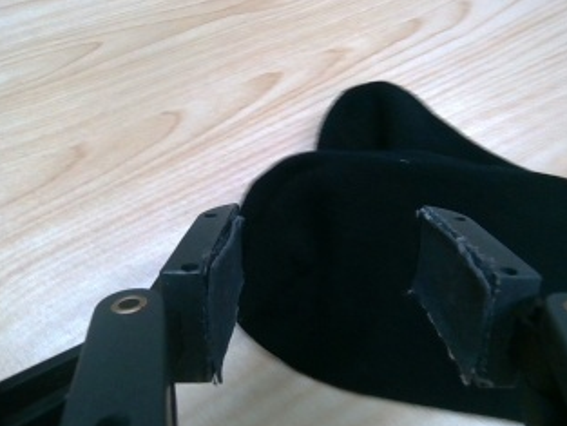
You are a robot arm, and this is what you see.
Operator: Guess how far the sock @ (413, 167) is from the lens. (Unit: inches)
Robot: Estimated at 6 inches.
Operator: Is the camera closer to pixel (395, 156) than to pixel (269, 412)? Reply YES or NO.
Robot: NO
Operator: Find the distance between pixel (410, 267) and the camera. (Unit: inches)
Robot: Pixel (410, 267) sits about 5 inches away.
